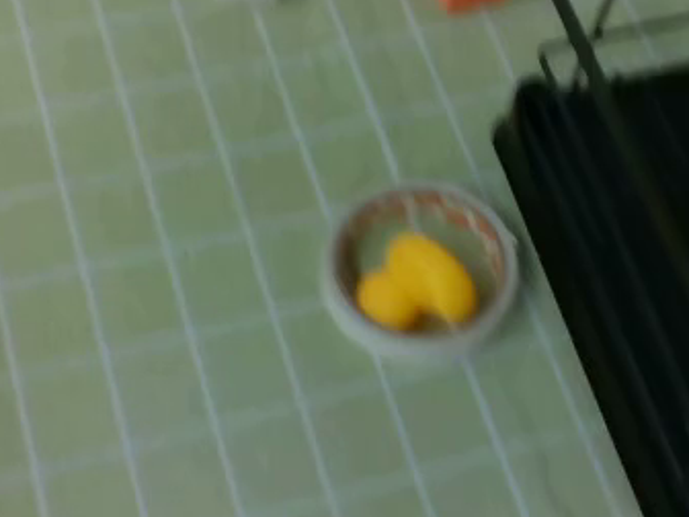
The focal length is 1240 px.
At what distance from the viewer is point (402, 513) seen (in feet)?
1.77

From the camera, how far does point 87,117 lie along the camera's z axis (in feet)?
2.06

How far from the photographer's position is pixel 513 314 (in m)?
0.59

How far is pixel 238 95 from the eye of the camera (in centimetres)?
64.0

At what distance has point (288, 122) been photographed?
63.4 centimetres

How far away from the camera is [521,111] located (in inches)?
24.04

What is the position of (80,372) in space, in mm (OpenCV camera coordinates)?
(-119, 52, 566)

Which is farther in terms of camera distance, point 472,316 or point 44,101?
point 44,101

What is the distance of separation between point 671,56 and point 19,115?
342mm

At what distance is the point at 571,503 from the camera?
0.55 metres

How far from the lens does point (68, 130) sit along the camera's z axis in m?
0.63

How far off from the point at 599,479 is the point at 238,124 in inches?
9.83

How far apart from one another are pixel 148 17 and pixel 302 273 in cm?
17.0

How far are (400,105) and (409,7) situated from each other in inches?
2.54

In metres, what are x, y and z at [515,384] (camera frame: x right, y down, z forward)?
(0.079, 0.058, 0.571)

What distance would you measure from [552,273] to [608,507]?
0.12 meters

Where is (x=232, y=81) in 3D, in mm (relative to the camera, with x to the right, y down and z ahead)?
(-57, -91, 644)

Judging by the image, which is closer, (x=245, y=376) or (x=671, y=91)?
(x=245, y=376)

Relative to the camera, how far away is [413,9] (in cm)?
67.4

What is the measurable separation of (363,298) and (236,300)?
6.2cm

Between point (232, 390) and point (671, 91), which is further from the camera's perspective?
point (671, 91)
